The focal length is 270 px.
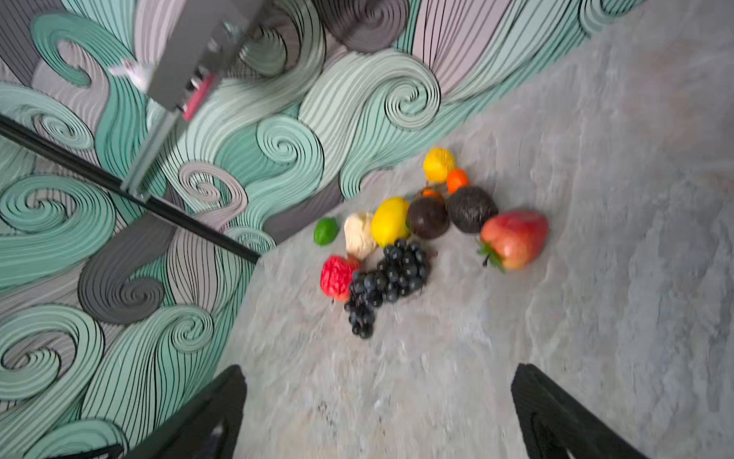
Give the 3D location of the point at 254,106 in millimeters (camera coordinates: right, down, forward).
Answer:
(-239, -244, 582)

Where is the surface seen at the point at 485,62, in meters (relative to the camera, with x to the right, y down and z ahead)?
(0.206, -0.269, 0.459)

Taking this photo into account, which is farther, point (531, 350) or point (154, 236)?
point (154, 236)

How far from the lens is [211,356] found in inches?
30.84

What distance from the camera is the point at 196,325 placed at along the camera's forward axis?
2.575 ft

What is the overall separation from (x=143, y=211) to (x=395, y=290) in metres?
0.791

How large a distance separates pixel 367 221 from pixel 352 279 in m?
0.117

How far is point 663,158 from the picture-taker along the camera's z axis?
25.7 cm

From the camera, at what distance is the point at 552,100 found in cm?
38.9

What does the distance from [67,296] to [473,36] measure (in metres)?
0.968

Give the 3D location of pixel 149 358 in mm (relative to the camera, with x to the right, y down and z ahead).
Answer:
(-538, 299, 691)

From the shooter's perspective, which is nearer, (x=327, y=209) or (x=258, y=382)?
(x=258, y=382)

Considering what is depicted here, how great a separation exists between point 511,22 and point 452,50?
92 millimetres

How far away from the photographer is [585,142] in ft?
1.054

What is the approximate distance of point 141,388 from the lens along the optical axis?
662 millimetres

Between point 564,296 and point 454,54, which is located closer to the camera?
point 564,296

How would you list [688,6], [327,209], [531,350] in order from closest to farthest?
[531,350] < [688,6] < [327,209]

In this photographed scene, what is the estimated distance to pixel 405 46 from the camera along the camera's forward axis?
1.520 feet

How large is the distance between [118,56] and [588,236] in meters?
0.805

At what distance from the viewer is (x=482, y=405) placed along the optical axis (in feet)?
0.854

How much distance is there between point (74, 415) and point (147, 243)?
36.9 cm

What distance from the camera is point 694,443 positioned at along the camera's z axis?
0.554 feet

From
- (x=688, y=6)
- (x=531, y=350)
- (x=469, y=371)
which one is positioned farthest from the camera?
(x=688, y=6)
